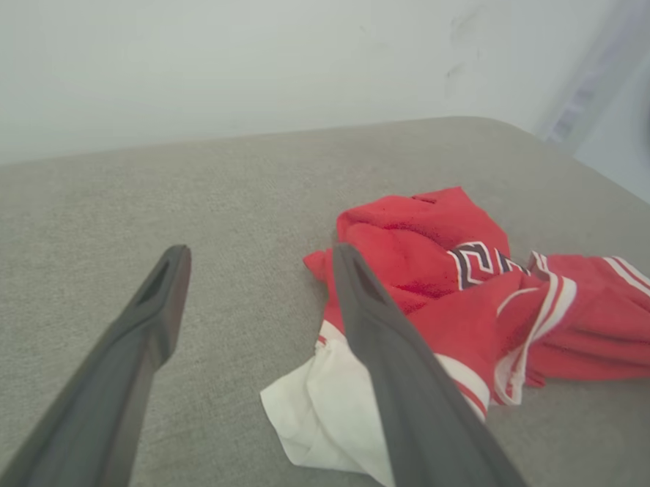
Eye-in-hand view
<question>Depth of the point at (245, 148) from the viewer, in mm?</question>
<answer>419mm</answer>
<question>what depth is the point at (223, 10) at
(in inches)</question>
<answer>18.8in</answer>
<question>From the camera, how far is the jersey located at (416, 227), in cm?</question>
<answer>27.5cm</answer>
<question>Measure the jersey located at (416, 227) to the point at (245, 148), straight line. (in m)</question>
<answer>0.240m</answer>
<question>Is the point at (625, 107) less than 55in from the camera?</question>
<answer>Yes</answer>
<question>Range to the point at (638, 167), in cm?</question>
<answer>93.4cm</answer>
